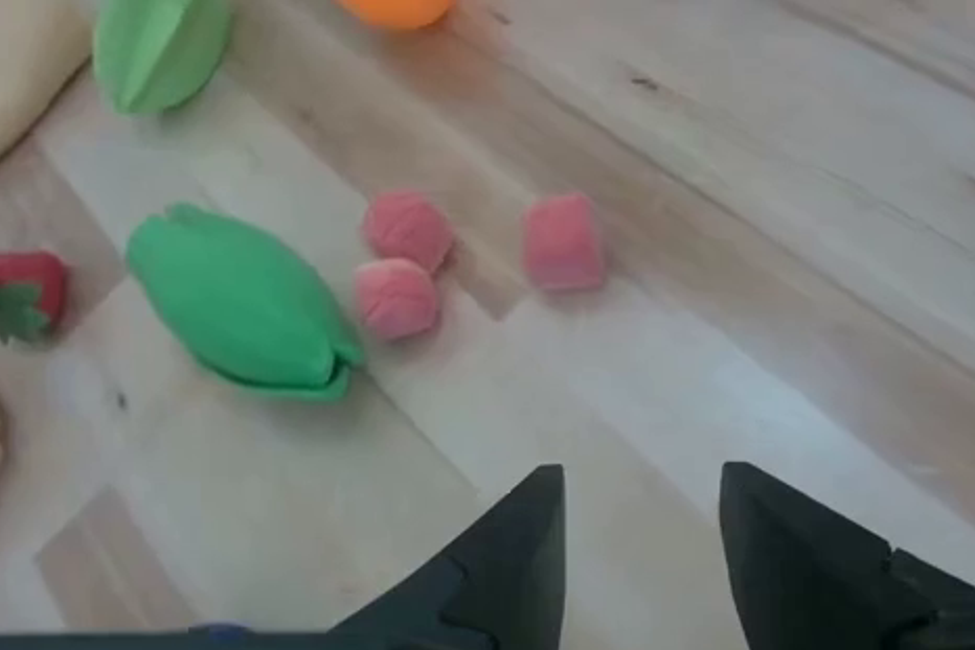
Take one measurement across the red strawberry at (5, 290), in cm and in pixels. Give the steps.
Physical size: about 3.4 cm
Opposite edges: (4, 253), (8, 338)
Size in the image = sqrt((8 - 4)^2 + (338 - 253)^2) = 85 px
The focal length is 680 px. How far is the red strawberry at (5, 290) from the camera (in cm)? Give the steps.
Depth = focal length * physical size / size in the image = 680 * 3.4 / 85 = 27.2 cm
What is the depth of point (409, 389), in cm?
23.0
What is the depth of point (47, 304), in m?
0.269
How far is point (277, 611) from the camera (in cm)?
21.3
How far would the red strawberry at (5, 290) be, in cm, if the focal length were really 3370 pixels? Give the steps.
Depth = focal length * physical size / size in the image = 3370 * 3.4 / 85 = 134.8 cm
